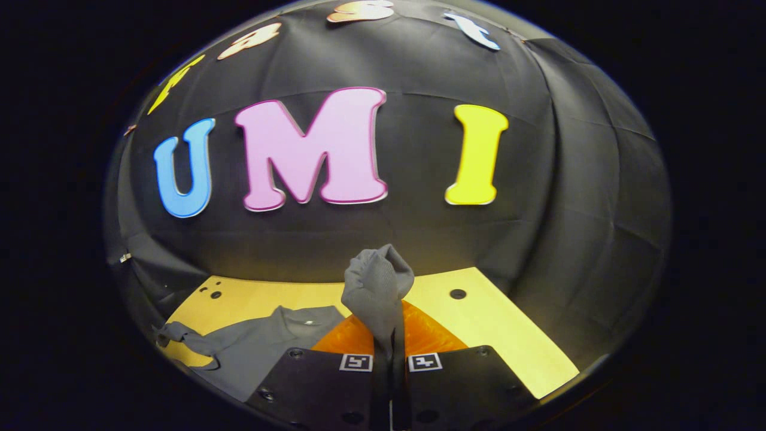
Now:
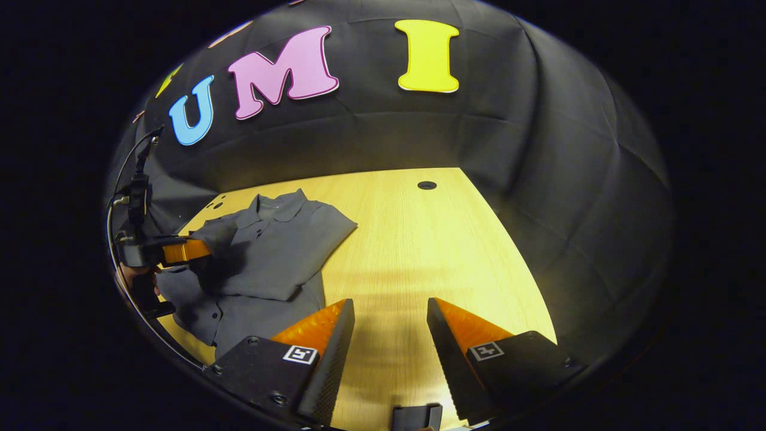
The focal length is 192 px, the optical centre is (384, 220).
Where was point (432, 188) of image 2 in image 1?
[463, 297]
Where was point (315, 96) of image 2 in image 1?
[356, 204]
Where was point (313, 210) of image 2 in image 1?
hidden
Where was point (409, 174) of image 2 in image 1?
[435, 281]
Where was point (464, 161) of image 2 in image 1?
[480, 260]
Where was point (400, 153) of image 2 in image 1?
[429, 261]
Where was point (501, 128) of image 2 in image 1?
[517, 228]
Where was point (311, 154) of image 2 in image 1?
[337, 262]
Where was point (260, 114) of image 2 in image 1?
[279, 210]
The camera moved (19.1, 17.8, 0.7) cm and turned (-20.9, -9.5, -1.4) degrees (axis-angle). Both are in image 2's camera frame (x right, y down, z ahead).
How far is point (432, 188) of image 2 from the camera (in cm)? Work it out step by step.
In image 1: (463, 297)
Lens distortion: too large to triangulate
Depth ≈ 50.1 cm
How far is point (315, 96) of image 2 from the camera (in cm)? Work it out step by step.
In image 1: (356, 204)
Lens distortion: too large to triangulate
Depth ≈ 39.0 cm
